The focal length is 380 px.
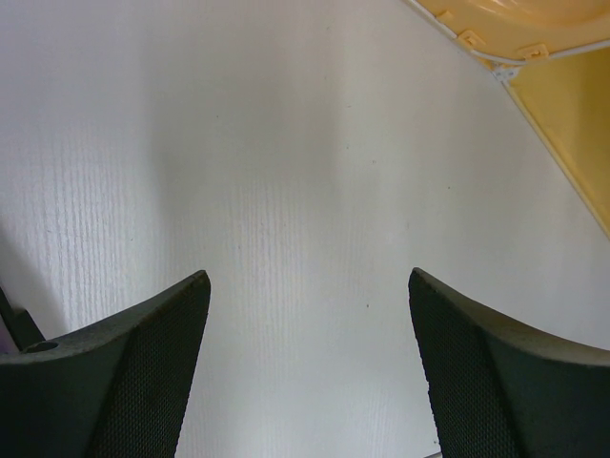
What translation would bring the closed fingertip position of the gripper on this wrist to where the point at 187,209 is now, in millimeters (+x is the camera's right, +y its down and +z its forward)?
(-91, -34, 132)

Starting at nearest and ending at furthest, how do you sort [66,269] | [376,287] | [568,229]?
[66,269]
[376,287]
[568,229]

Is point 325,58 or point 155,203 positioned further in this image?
point 325,58

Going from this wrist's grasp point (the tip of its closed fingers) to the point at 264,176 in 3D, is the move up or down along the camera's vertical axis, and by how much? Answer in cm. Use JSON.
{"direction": "up", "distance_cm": 6.1}

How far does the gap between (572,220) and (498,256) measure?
12.9 centimetres

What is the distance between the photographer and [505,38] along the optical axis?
31.6cm

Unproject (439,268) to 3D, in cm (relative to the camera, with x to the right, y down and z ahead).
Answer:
(13.6, 4.0, 39.1)

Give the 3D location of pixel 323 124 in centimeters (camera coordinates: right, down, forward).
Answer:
(1.1, -8.8, 31.1)

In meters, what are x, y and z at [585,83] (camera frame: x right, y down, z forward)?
(0.312, -0.167, 0.419)

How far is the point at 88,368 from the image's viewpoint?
0.070 metres

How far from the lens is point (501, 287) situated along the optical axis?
0.434 meters

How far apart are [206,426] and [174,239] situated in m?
0.168

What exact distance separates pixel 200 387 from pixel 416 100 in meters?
0.316

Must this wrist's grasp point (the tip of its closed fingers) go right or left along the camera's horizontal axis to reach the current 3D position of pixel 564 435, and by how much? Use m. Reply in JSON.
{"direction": "right", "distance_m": 0.044}

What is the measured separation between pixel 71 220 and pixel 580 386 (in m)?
0.286

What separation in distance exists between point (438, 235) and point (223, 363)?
24.1cm

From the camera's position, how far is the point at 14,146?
0.766 ft

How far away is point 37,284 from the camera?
9.92 inches

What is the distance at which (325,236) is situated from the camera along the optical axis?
0.331 meters

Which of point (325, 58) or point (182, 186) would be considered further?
point (325, 58)

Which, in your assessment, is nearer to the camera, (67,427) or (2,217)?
(67,427)

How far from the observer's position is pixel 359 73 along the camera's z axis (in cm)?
31.5

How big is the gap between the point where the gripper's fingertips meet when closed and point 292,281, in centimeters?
18.0

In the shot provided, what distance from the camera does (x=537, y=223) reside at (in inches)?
17.25

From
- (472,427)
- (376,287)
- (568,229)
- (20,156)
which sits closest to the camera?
(472,427)

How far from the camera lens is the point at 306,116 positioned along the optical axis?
0.998ft

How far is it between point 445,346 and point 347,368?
0.921ft
